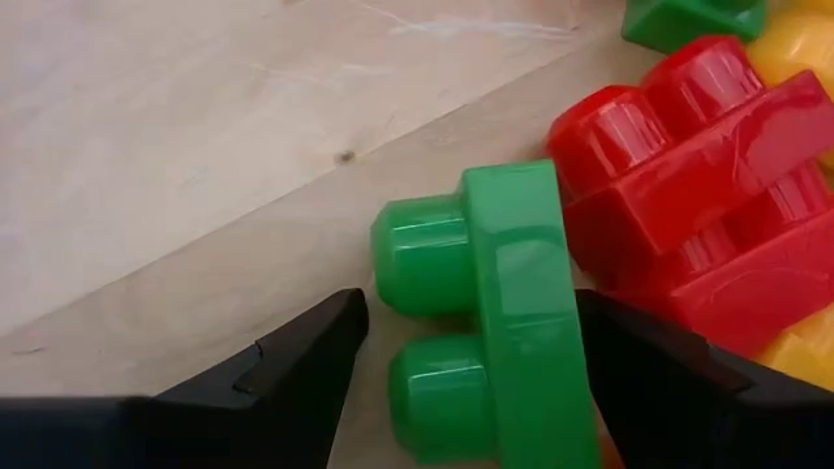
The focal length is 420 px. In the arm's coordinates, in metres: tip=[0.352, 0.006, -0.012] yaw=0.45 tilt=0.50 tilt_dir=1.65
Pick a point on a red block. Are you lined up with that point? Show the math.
Red block: at (690, 170)
Spot straight below the gripper: (459, 311)
Error right in the picture: about 0.040 m
Error up in the picture: about 0.030 m
Picture right, in the arm's axes = (cos(yaw), sin(yaw)) = (cos(0.45), sin(0.45)) = (0.900, 0.435)
Picture up, in the arm's axes = (-sin(yaw), cos(yaw)) = (-0.435, 0.900)
Move = error right * picture right + error up * picture up = 0.040 * (0.900, 0.435) + 0.030 * (-0.435, 0.900) = (0.023, 0.044) m
New position = tip + move = (0.352, 0.006) + (0.023, 0.044) = (0.375, 0.050) m
Distance to move = sqrt(0.023^2 + 0.044^2) = 0.050 m
Lined up (within 0.02 m)? 0.050 >= 0.02, so no
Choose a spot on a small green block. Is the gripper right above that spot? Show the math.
Small green block: at (502, 325)
Spot straight below the gripper: (459, 311)
Error right in the picture: about -0.003 m
Error up in the picture: about -0.001 m
Picture right, in the arm's axes = (cos(yaw), sin(yaw)) = (cos(0.45), sin(0.45)) = (0.900, 0.435)
Picture up, in the arm's axes = (-sin(yaw), cos(yaw)) = (-0.435, 0.900)
Move = error right * picture right + error up * picture up = -0.003 * (0.900, 0.435) + (-0.001) * (-0.435, 0.900) = (-0.002, -0.002) m
New position = tip + move = (0.352, 0.006) + (-0.002, -0.002) = (0.350, 0.004) m
Distance to move = sqrt((-0.002)^2 + (-0.002)^2) = 0.003 m
Lined up (within 0.02 m)? 0.003 < 0.02, so yes
